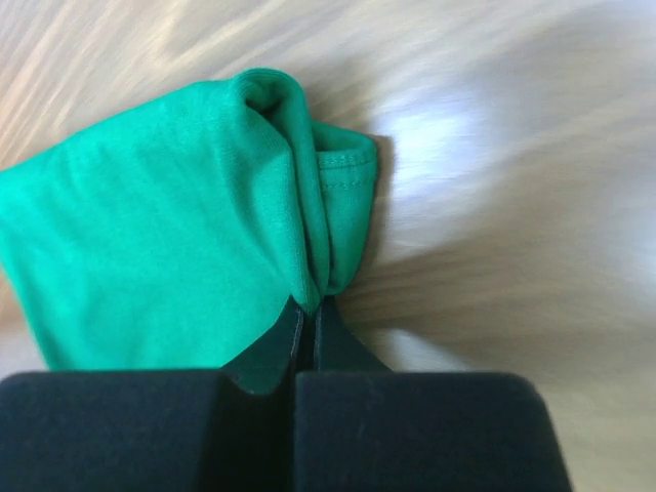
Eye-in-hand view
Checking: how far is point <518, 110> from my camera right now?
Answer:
The depth is 10.3 cm.
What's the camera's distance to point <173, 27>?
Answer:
About 15.1 cm from the camera.
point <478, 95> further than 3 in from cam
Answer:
Yes.
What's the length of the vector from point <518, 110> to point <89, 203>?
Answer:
It's about 18.1 cm.
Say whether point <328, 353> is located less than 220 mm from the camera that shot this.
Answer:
Yes.
